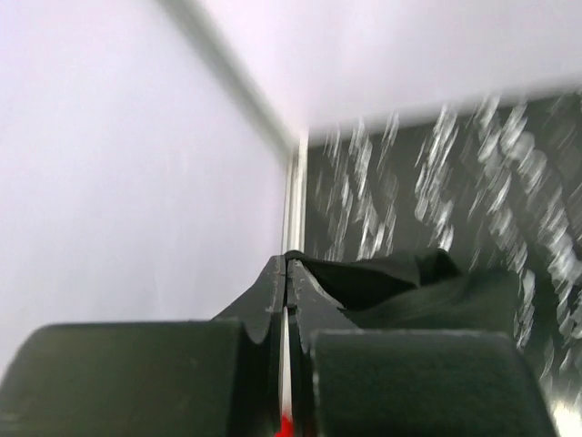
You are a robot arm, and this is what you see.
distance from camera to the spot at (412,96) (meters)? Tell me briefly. Roughly 0.624 m.
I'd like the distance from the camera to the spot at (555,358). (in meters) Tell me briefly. Roughly 0.463 m from the viewpoint.
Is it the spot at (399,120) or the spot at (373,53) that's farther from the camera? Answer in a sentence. That would be the spot at (399,120).
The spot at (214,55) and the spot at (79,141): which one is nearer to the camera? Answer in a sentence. The spot at (79,141) is nearer.
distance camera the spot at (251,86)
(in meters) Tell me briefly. Roughly 0.614 m.
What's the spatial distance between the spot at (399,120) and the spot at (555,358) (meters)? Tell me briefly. Approximately 0.456 m.
